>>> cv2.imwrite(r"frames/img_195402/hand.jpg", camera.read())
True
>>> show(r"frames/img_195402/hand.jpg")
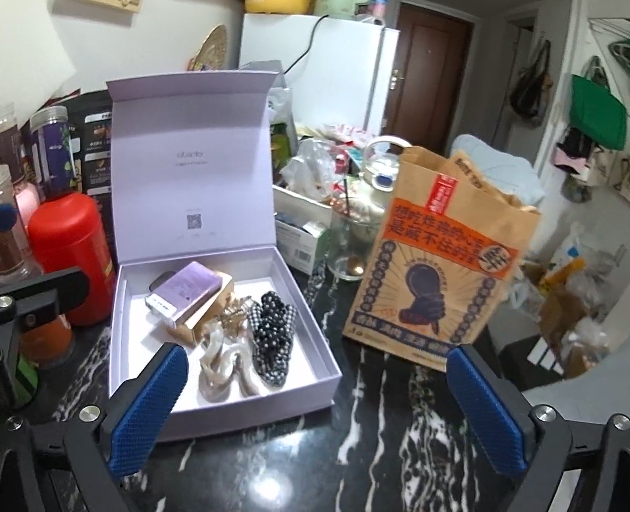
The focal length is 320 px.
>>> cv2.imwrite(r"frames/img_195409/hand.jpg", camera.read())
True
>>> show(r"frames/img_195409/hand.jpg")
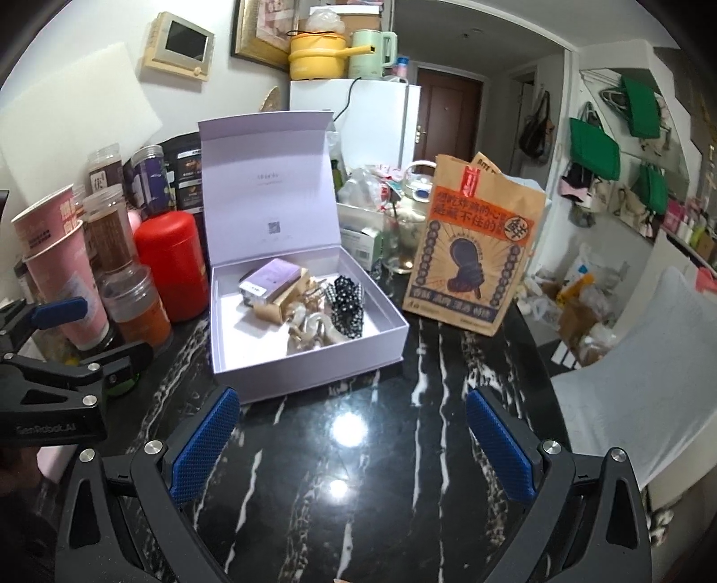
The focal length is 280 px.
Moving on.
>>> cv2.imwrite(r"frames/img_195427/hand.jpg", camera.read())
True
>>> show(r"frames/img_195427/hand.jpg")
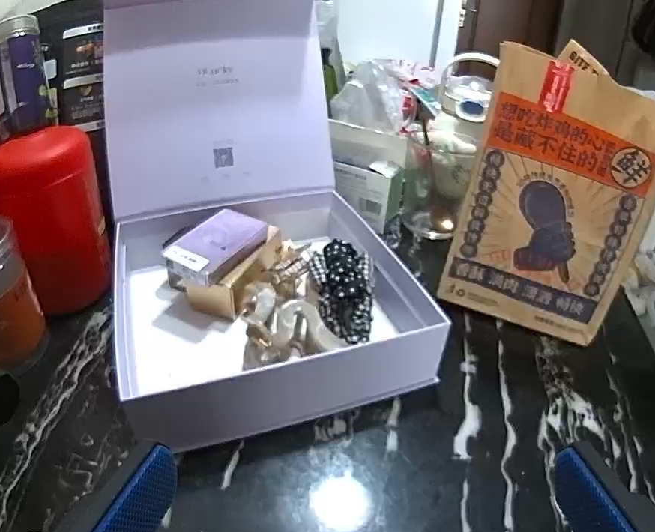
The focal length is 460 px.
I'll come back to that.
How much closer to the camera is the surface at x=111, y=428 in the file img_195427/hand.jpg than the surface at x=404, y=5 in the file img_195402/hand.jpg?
240.4 cm
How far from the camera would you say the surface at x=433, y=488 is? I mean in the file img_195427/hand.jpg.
26.1 cm
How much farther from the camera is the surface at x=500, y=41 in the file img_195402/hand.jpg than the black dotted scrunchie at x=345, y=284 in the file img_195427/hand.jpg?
188.3 cm
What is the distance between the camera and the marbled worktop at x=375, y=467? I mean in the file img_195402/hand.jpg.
26.0 cm
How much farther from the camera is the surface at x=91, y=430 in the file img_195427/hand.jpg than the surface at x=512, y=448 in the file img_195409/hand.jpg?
21.4 cm
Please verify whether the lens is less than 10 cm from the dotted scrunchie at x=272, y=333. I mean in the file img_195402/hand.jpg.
No
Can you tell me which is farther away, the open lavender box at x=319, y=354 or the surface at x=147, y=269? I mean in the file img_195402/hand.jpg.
The surface at x=147, y=269
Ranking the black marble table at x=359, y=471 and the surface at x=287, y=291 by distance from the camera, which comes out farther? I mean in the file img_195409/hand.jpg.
The surface at x=287, y=291
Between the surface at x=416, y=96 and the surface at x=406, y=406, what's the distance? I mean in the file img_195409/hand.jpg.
106.0 cm
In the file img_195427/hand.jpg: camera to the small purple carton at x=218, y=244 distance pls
37.4 cm
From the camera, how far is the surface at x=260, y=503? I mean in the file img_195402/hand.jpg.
21.8 cm
